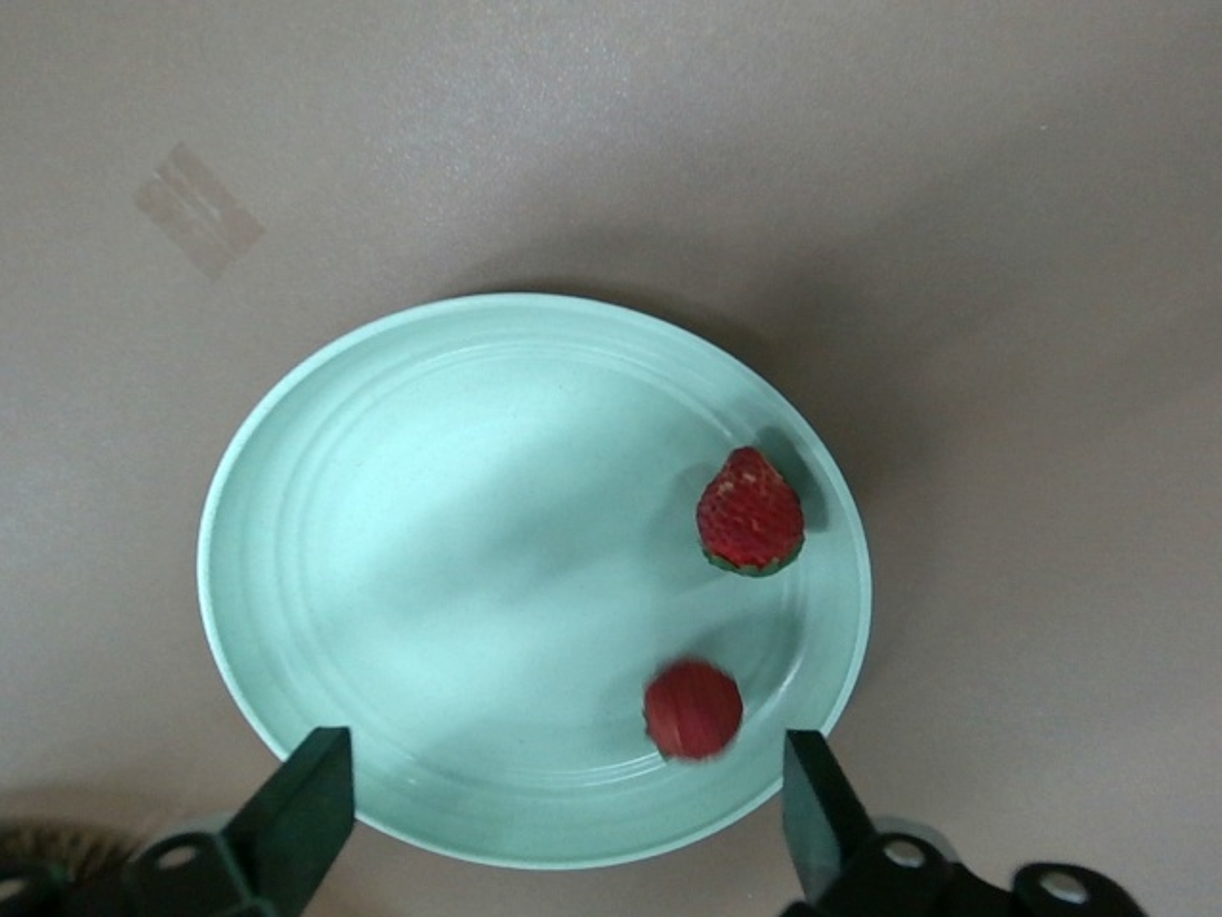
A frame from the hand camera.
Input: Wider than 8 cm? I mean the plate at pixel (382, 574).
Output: Yes
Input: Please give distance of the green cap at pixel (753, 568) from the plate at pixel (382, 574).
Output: Estimated: 117 mm.
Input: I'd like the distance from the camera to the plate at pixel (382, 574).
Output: Estimated at 236 mm.
